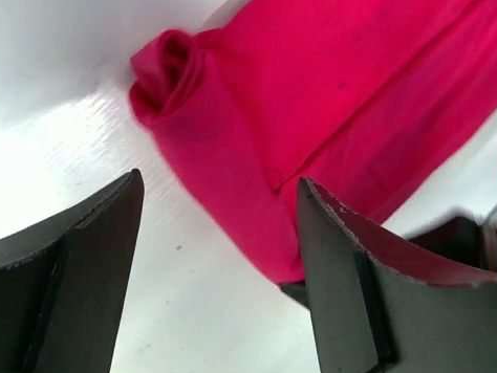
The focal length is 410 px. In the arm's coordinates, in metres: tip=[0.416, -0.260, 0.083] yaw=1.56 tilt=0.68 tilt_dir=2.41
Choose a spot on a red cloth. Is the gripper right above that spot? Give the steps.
Red cloth: at (368, 62)
Where the gripper would land: (172, 136)
Offset right in the picture: about 0.131 m
Offset up in the picture: about 0.019 m
Picture right, in the arm's axes = (cos(yaw), sin(yaw)) = (cos(1.56), sin(1.56)) = (0.011, 1.000)
Picture up, in the arm's axes = (-sin(yaw), cos(yaw)) = (-1.000, 0.011)
Move = offset right * picture right + offset up * picture up = 0.131 * (0.011, 1.000) + 0.019 * (-1.000, 0.011) = (-0.018, 0.131) m
New position = tip + move = (0.416, -0.260) + (-0.018, 0.131) = (0.398, -0.129) m
Length of the move = sqrt((-0.018)^2 + 0.131^2) = 0.132 m
Lined up (within 0.02 m)? 0.132 >= 0.02, so no
